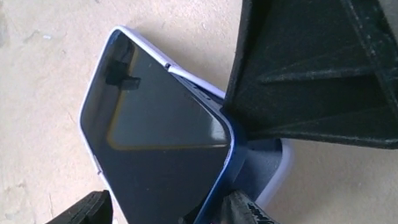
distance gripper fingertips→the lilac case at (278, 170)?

45mm

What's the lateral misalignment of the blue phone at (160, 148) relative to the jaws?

4mm left

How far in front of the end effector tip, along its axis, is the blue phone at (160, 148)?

27mm

